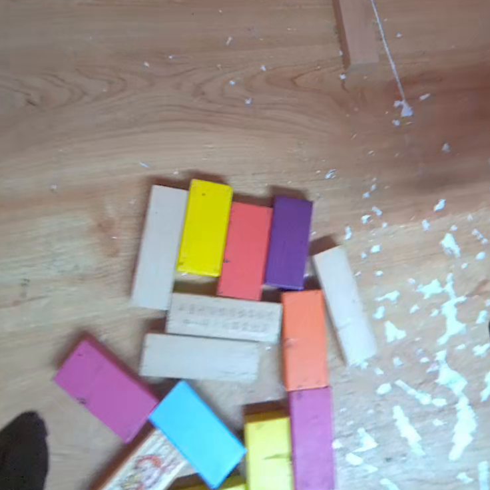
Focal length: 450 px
**Question:** Does the plain block seen at 94,378 have to shift right or left so it's in the horizontal middle of the photo? Answer in JSON.
**Answer:** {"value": "right"}

**Question:** Answer up or down. In the frame, which way is the light blue block seen at 188,422 from the orange block seen at 303,303? Answer in JSON.
**Answer:** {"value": "down"}

**Question:** Which way does the yellow block seen at 201,255 have to go in the picture to reach the plain block seen at 94,378? Up or down? Answer in JSON.
**Answer:** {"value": "down"}

**Question:** Which side of the image would the yellow block seen at 201,255 move toward on its way to the orange block seen at 303,303, the left or the right? Answer in JSON.
**Answer:** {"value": "right"}

**Question:** hey, in this photo is the orange block seen at 303,303 on the left or right side of the light blue block seen at 188,422? Answer in JSON.
**Answer:** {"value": "right"}

